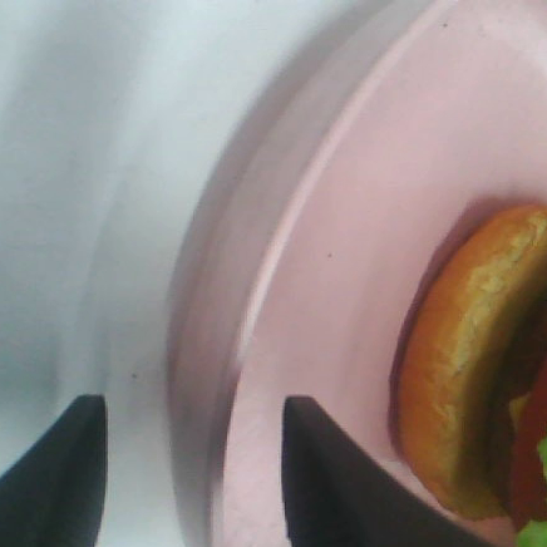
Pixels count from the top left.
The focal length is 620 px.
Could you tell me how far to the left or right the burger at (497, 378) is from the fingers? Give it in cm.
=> Right: 8.7cm.
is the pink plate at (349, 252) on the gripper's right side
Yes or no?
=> Yes.
